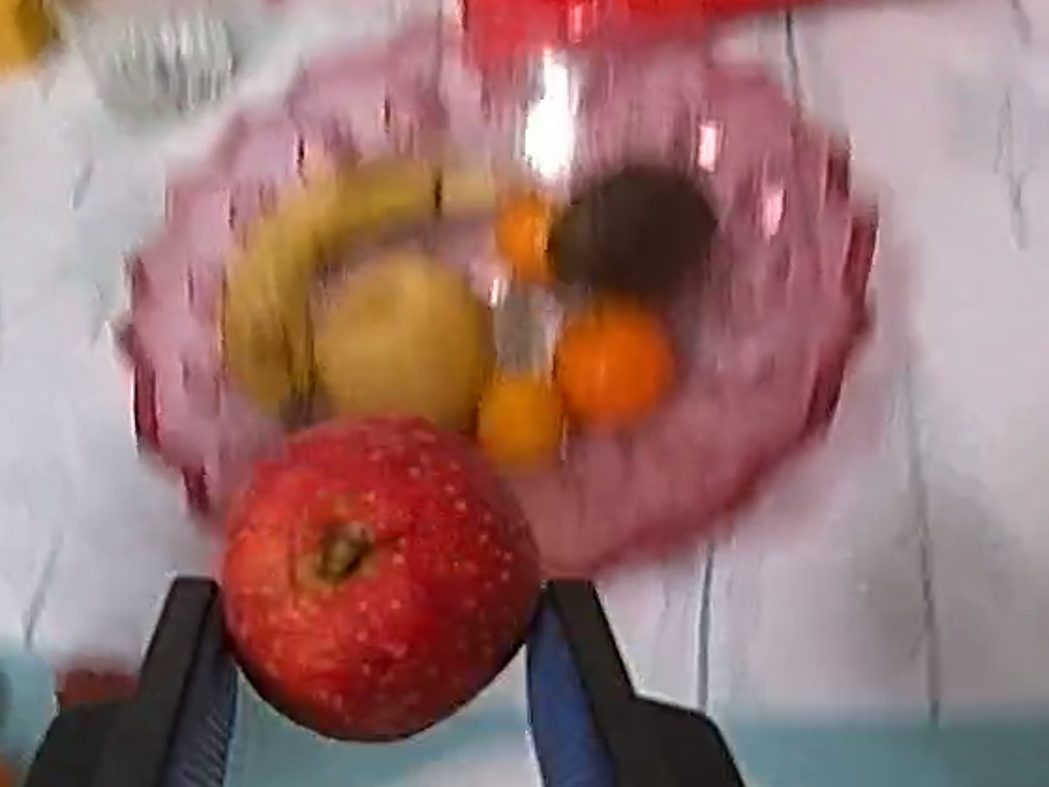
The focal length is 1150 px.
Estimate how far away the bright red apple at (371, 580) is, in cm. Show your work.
Actual span ≈ 3.0 cm
Opposite edges: (220, 580), (541, 580)
Span in pixels = 541 - 220 = 321 px
Distance = focal length * actual span / span in pixels = 1150 * 3.0 / 321 = 10.7 cm
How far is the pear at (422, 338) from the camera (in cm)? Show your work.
Actual span ≈ 6.7 cm
Opposite edges: (312, 328), (495, 346)
Span in pixels = sqrt((495 - 312)^2 + (346 - 328)^2) = 184 px
Distance = focal length * actual span / span in pixels = 1150 * 6.7 / 184 = 41.9 cm
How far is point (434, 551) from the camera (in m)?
0.101
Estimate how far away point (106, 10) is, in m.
0.583
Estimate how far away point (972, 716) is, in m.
0.326
